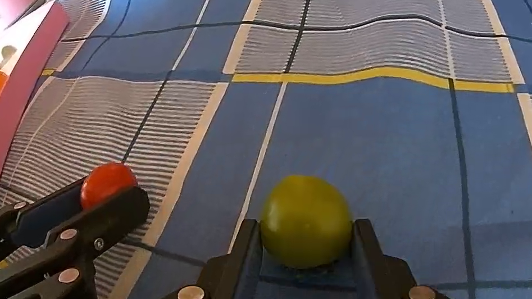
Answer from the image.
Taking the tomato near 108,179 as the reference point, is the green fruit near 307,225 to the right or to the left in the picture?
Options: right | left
right

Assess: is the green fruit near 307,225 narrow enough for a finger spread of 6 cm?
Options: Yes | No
Yes

